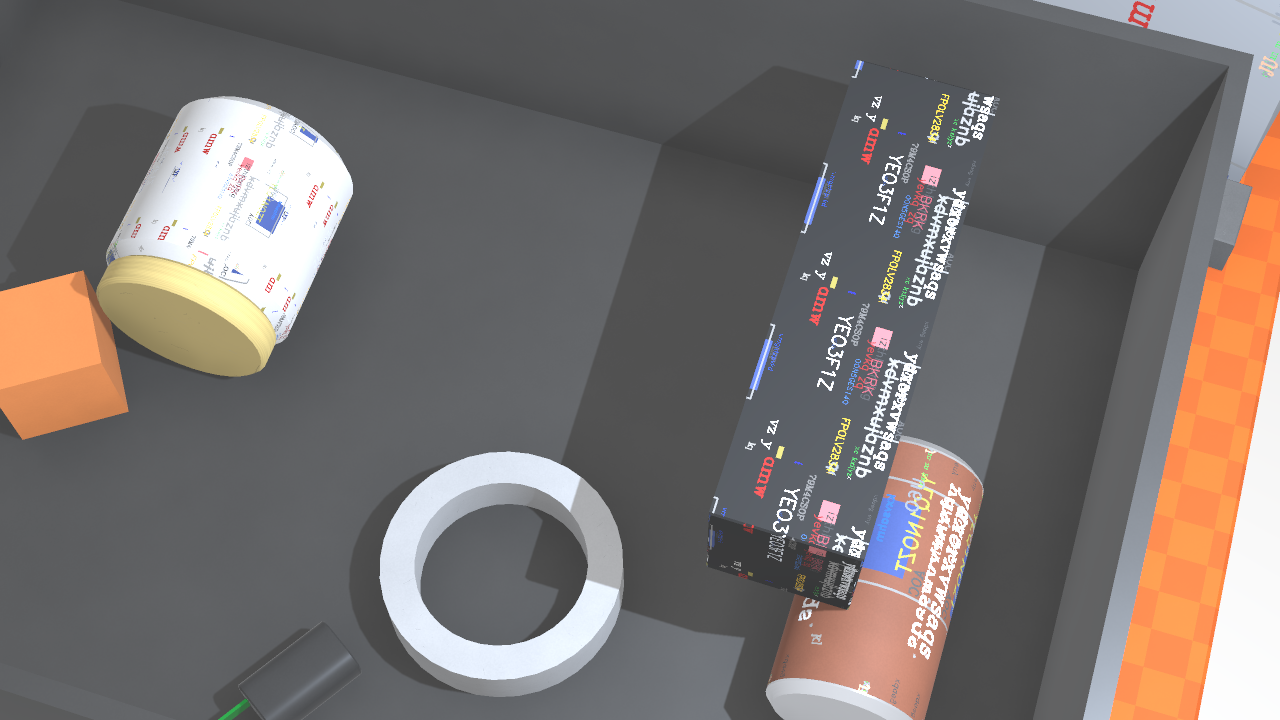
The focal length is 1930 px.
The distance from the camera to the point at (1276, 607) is 1563 millimetres.
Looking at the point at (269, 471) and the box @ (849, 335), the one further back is the point at (269, 471).
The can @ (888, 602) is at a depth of 788 millimetres.
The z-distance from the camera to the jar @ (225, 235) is 848 millimetres.
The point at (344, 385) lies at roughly 909 millimetres from the camera.
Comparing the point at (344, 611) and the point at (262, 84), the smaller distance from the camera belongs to the point at (344, 611).
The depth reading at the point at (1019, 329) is 920 millimetres.
